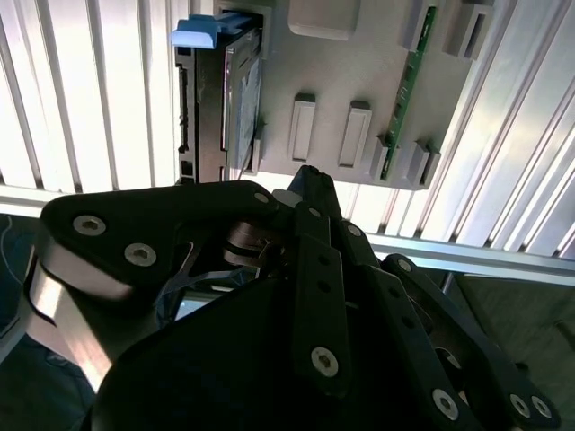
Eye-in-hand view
Given the spot at pixel 219,80 and the spot at pixel 171,240, return the one closer to the camera. Answer: spot at pixel 171,240
the spot at pixel 467,252 or the spot at pixel 546,167 nearer to camera Answer: spot at pixel 546,167
whats closer to the camera the spot at pixel 361,215 or the spot at pixel 399,100 Answer: spot at pixel 399,100
